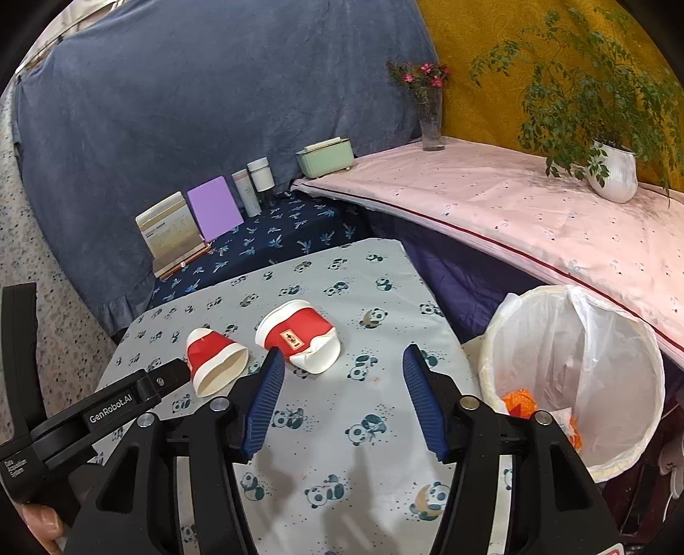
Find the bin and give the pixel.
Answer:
[573, 376]

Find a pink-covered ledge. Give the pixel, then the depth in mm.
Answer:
[513, 205], 429 mm

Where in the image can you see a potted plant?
(611, 170)

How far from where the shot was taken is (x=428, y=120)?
90.6 cm

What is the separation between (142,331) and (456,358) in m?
0.628

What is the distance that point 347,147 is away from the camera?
863 mm

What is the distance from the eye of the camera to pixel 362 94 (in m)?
0.906

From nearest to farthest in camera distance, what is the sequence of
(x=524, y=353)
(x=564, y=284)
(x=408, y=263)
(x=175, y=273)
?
1. (x=564, y=284)
2. (x=524, y=353)
3. (x=408, y=263)
4. (x=175, y=273)

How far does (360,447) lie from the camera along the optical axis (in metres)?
0.207

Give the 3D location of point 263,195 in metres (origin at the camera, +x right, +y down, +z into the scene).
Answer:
(-0.324, -0.373, 0.998)

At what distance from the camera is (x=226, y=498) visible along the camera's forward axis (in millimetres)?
41

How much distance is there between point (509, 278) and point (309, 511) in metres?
0.568

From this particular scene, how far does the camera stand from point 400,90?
92.9 centimetres

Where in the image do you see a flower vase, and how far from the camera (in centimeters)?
(432, 115), 89.7 centimeters

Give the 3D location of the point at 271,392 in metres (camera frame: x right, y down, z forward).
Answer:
(-0.029, 0.042, 0.098)

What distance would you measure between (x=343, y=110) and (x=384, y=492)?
46.62 inches

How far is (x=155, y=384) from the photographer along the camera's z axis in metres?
0.121

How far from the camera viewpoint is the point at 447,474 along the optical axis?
0.538 ft

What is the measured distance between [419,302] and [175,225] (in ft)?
2.988

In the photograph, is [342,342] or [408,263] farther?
[408,263]

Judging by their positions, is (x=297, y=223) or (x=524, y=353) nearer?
(x=524, y=353)
